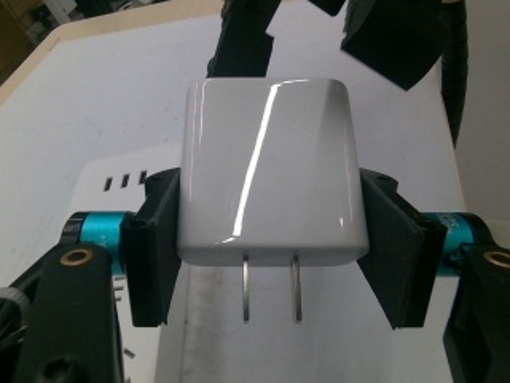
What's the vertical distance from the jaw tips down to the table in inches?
roughly 4.0 inches
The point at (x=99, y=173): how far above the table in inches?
roughly 1.2 inches
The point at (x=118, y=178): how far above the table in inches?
roughly 1.2 inches
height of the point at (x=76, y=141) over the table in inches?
roughly 0.0 inches
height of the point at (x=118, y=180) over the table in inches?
roughly 1.2 inches
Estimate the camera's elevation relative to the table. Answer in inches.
roughly 7.7 inches
